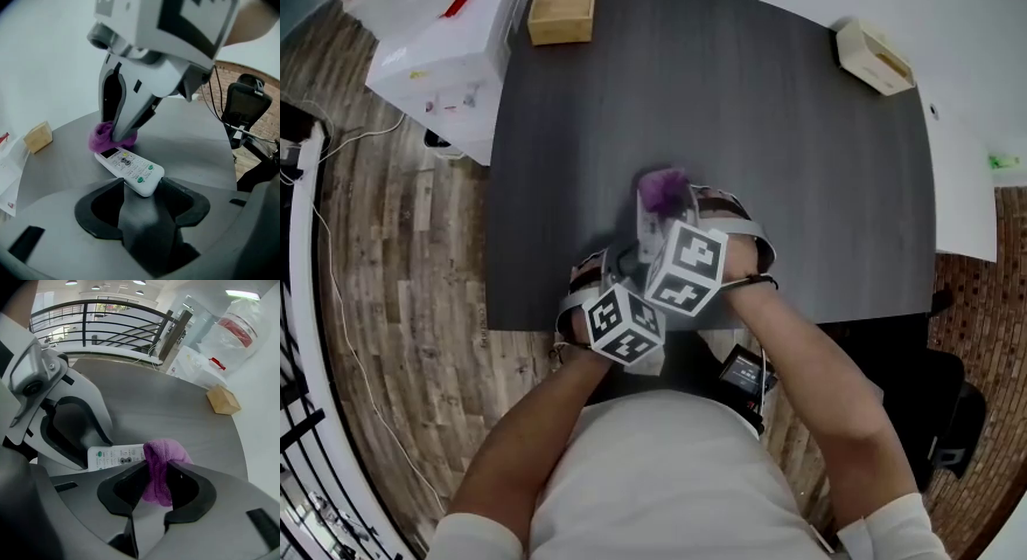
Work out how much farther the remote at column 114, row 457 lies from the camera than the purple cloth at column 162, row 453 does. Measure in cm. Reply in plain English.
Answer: 3.1 cm more distance.
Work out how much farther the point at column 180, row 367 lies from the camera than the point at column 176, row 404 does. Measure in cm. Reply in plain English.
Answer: 18.4 cm more distance.
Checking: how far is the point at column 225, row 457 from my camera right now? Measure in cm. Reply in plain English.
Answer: Roughly 20.1 cm.
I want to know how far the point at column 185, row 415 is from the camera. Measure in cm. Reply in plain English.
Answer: The camera is 23.0 cm from the point at column 185, row 415.
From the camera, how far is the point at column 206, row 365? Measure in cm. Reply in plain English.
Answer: The camera is 29.2 cm from the point at column 206, row 365.
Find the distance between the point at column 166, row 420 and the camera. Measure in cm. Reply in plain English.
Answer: Somewhere near 20.7 cm.
